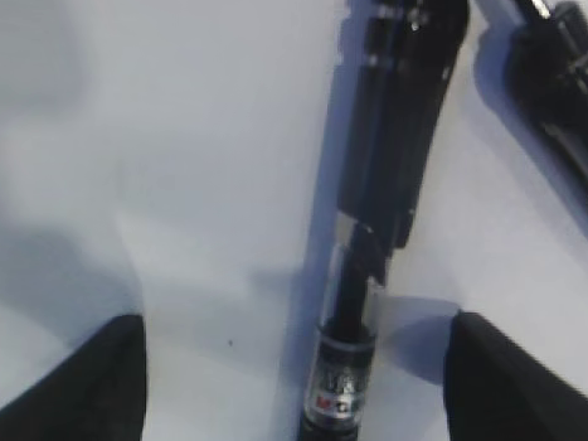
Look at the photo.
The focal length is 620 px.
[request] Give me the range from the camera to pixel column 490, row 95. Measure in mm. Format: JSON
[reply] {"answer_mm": 108}
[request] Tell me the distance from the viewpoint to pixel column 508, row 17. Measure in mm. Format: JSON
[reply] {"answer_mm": 103}
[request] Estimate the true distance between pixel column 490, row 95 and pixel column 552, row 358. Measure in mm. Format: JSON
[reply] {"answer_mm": 55}
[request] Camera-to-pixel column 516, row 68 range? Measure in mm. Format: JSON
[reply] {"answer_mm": 102}
